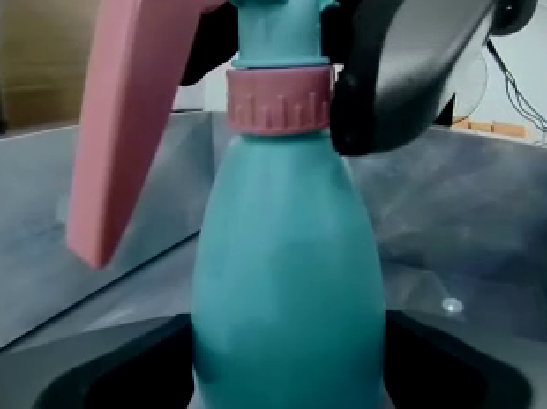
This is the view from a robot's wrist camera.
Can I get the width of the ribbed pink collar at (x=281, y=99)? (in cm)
1.2
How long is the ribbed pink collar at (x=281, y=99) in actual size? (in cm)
1.9
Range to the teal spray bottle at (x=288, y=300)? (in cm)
4.7
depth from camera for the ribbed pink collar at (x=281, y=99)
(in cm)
4.5
